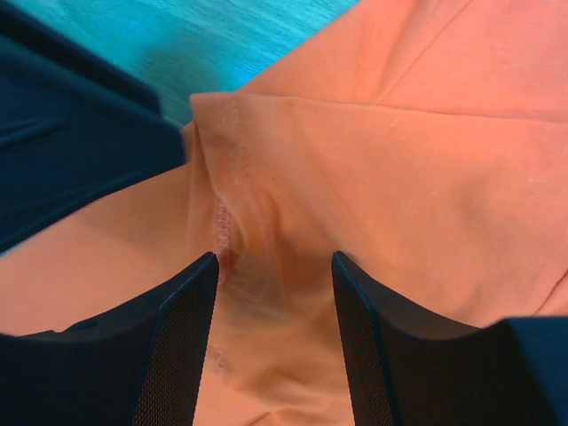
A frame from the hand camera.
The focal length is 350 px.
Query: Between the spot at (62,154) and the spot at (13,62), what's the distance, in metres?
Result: 0.022
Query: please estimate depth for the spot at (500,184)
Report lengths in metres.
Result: 0.153
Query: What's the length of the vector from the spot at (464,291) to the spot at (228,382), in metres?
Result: 0.128
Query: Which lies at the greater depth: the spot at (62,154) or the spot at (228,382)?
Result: spot at (228,382)
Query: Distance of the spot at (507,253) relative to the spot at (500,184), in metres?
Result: 0.032
